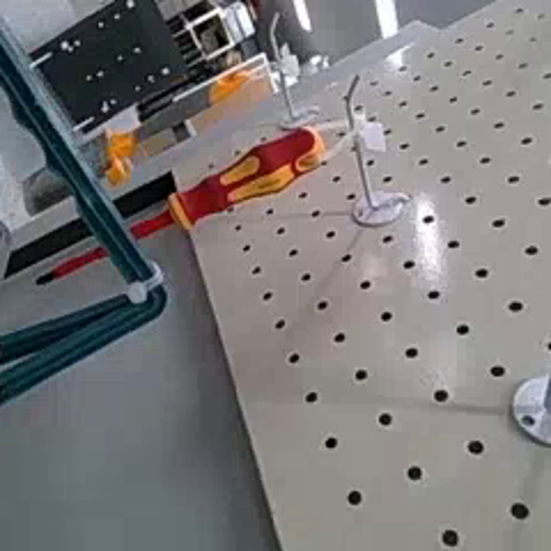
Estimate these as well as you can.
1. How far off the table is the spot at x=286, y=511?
Roughly 2.8 cm
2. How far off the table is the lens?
Roughly 26.1 cm
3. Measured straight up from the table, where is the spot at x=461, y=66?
Roughly 3.1 cm
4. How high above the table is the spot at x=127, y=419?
Roughly 0.0 cm
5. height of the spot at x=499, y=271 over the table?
Roughly 2.9 cm
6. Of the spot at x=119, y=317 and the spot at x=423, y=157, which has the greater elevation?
The spot at x=119, y=317
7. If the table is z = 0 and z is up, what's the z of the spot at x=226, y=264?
Roughly 2.8 cm
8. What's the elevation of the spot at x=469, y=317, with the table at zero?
Roughly 2.9 cm
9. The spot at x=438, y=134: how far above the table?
Roughly 3.1 cm
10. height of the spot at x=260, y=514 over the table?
Roughly 0.0 cm
